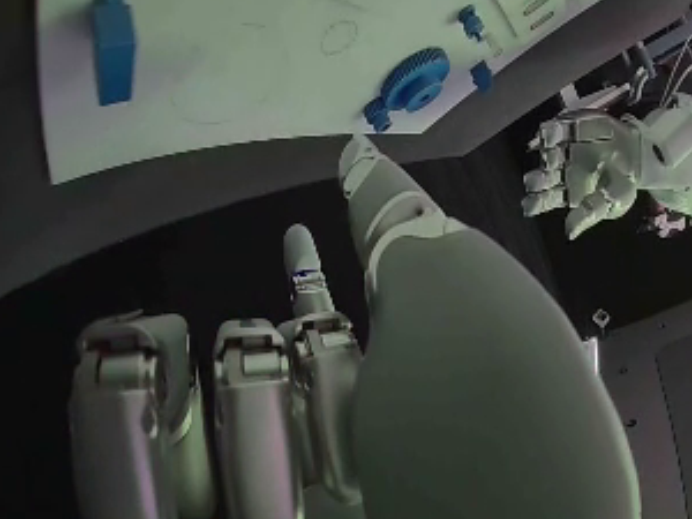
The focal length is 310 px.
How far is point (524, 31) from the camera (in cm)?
22.7
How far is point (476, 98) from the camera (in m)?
0.391
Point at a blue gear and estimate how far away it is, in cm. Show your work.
Location: (418, 77)
Endpoints: (388, 109), (444, 54)
Size in pixels = sqrt((444 - 388)^2 + (109 - 54)^2) = 78 px
Physical size: about 5.8 cm
Depth = focal length * physical size / size in pixels = 310 * 5.8 / 78 = 23.1 cm
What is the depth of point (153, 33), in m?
0.084
